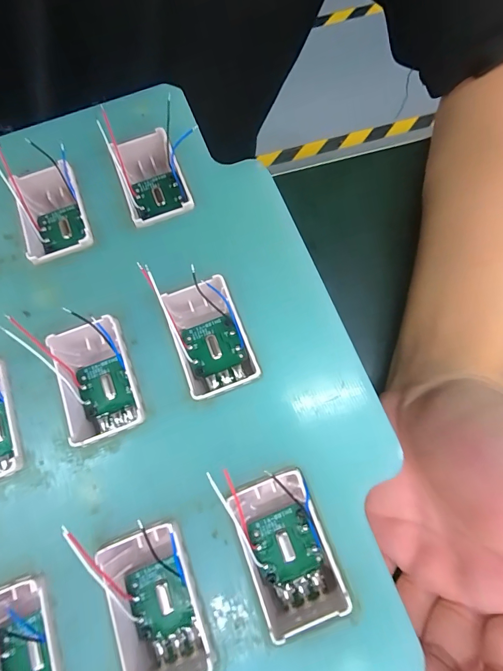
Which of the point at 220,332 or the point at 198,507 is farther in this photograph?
the point at 220,332

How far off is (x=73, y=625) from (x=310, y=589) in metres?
0.06

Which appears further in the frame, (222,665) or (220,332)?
(220,332)

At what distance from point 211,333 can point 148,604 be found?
0.231ft

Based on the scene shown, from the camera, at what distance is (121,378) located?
10.2 centimetres

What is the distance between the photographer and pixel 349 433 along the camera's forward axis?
88 millimetres

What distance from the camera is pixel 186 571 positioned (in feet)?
0.27

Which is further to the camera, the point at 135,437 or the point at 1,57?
the point at 1,57

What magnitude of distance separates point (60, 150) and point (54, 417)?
0.256ft

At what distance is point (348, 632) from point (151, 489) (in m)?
0.05

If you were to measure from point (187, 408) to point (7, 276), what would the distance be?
6.7cm

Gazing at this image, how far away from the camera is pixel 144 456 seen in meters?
0.09

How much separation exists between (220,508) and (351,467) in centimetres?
3.3

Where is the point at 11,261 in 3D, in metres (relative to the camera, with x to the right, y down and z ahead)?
(-0.071, -0.022, 0.105)

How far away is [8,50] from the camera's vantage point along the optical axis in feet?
0.52

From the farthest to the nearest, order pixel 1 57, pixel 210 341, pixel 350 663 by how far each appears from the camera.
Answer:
pixel 1 57
pixel 210 341
pixel 350 663

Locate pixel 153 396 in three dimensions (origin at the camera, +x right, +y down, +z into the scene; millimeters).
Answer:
(-26, 16, 93)

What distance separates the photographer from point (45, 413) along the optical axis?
93 mm

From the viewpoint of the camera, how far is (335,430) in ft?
0.29

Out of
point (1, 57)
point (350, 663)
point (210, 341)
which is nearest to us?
point (350, 663)

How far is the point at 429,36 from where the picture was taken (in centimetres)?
20.4

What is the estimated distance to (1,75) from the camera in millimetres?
166

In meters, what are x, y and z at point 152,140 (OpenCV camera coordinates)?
(-0.033, -0.064, 0.116)
